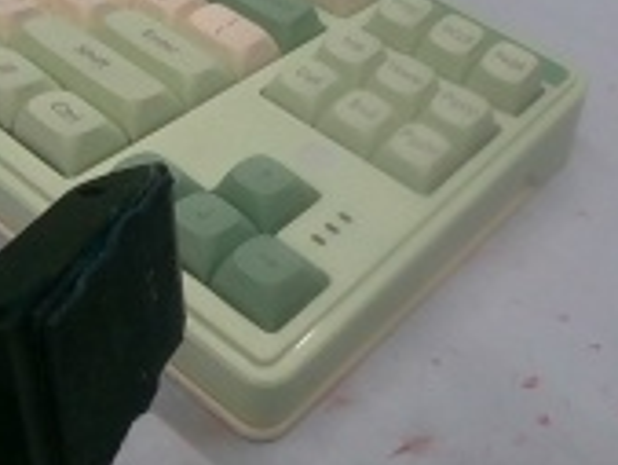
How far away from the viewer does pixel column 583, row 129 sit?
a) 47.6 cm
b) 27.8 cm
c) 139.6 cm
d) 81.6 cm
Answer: b)
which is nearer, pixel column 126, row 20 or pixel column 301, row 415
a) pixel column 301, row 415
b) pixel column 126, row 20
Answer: a)
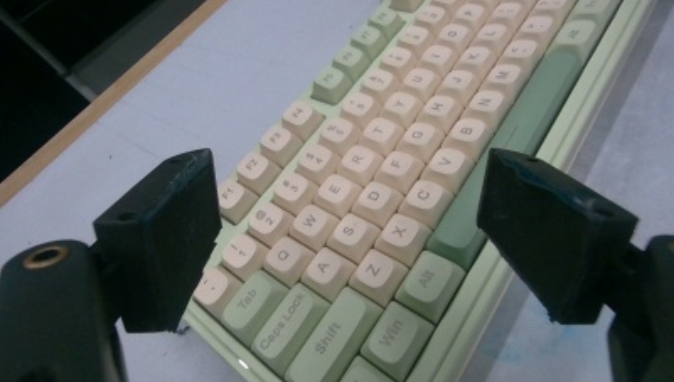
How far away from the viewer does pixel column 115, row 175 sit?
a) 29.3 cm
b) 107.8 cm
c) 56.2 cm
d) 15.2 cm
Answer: a)
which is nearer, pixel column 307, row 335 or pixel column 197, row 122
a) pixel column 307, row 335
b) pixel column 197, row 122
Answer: a)
